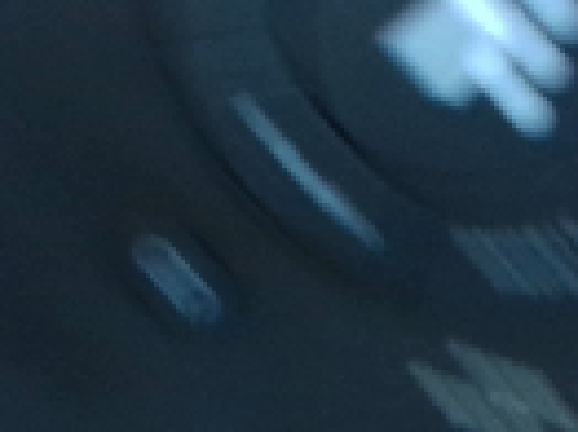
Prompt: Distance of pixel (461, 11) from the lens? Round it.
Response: 14 centimetres

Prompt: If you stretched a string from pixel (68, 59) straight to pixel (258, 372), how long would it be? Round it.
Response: 5 centimetres

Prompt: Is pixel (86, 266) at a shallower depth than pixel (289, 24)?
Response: nope

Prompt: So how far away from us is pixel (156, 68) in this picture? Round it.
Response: 15 centimetres

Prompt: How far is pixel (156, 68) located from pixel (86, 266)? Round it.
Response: 3 centimetres

